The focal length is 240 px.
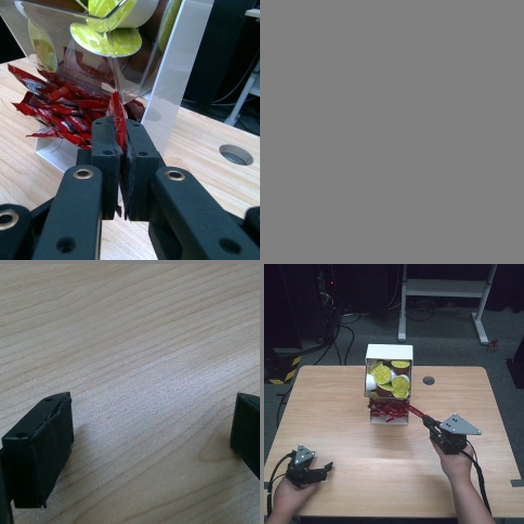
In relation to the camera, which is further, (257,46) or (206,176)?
(257,46)

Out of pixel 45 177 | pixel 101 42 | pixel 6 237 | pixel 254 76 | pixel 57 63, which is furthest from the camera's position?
pixel 254 76

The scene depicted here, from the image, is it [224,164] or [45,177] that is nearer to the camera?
[45,177]

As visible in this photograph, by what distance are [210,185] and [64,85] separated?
9.08 inches

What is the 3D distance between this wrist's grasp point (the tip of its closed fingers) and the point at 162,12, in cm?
12.7

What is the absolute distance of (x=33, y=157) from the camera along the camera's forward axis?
1.005ft

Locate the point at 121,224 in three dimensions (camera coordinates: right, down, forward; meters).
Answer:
(-0.009, 0.101, 0.252)

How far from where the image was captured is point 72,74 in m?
0.205

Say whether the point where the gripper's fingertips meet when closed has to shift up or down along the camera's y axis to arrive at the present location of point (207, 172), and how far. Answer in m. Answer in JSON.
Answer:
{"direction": "down", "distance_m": 0.053}

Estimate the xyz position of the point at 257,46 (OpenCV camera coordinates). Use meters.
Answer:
(0.820, -0.543, 1.665)

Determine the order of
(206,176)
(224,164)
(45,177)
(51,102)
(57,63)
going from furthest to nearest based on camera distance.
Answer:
(224,164), (206,176), (45,177), (51,102), (57,63)

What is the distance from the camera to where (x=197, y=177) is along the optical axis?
335mm

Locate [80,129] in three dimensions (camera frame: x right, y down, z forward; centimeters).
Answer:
(-4.6, -0.1, 21.7)

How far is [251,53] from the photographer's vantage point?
171.5cm

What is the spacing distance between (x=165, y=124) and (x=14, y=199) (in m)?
0.195

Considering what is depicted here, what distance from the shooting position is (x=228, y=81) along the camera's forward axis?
1.797 meters

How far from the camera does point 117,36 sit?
0.169m

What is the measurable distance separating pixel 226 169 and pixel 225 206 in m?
0.071

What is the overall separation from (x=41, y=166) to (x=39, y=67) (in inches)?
5.20

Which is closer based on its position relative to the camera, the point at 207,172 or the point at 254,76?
the point at 207,172

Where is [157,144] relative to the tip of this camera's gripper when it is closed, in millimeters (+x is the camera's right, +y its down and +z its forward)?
(41, 12, 192)

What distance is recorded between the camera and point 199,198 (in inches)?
2.56

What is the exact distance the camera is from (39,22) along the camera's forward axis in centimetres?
16.9

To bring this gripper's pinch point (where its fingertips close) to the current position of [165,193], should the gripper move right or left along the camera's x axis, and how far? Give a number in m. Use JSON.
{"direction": "right", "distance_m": 0.017}

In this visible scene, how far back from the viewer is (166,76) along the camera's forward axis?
0.740ft

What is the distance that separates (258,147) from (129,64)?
1.071 feet

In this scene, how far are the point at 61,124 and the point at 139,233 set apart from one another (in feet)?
0.455
